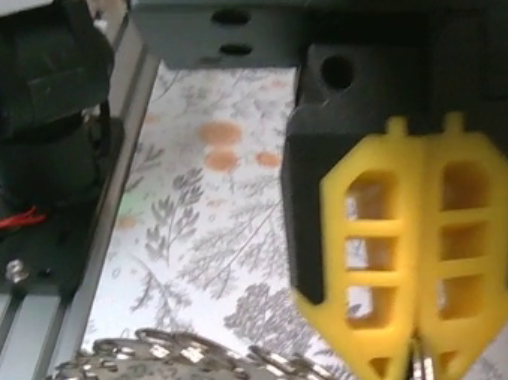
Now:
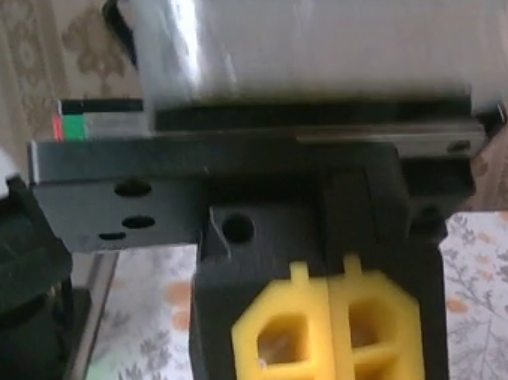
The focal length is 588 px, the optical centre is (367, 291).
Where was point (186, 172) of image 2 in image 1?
moved
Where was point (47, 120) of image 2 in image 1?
out of view
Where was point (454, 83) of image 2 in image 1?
moved
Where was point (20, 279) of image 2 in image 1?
[61, 89]
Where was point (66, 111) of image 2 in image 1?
moved
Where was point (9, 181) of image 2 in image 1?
out of view
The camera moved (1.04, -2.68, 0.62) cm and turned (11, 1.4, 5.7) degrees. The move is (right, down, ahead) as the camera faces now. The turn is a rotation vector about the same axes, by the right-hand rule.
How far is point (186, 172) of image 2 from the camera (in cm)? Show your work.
Match in image 1: it moved, so can't triangulate
Depth ≈ 10.6 cm
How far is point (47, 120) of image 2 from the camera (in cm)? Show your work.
Match in image 1: out of view, so can't triangulate
Depth ≈ 63.0 cm
